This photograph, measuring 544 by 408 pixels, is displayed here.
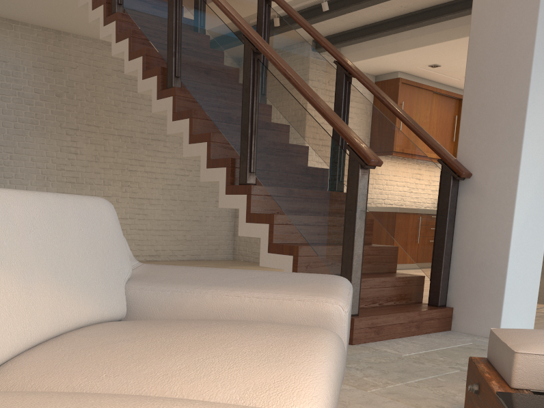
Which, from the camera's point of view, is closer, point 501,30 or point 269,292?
point 269,292

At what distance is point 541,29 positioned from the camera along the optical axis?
3.83m

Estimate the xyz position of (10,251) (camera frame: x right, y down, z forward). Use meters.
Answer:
(-0.58, 0.10, 1.32)

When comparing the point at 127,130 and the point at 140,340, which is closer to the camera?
the point at 140,340

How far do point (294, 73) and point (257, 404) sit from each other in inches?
126

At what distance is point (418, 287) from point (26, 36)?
5.86 metres

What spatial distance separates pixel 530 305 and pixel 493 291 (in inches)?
14.9

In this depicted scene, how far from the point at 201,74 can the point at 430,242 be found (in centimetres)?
210

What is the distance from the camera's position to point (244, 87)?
428 centimetres

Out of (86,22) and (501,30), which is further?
(86,22)

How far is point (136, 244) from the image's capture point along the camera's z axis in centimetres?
854

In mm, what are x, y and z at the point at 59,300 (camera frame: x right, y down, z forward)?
(-524, 233, 1442)

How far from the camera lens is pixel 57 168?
25.7 ft

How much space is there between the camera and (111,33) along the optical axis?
582 centimetres

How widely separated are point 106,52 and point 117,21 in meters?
2.73

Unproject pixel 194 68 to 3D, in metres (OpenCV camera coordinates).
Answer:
(-0.59, -1.01, 4.83)

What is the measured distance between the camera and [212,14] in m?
4.66

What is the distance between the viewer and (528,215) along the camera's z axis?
3894 mm

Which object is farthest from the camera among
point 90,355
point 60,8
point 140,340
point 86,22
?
point 86,22

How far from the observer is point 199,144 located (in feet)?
15.3

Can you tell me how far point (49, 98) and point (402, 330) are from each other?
5.85 metres

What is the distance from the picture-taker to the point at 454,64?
8.63 m

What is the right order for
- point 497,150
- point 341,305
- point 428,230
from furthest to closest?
point 428,230 → point 497,150 → point 341,305
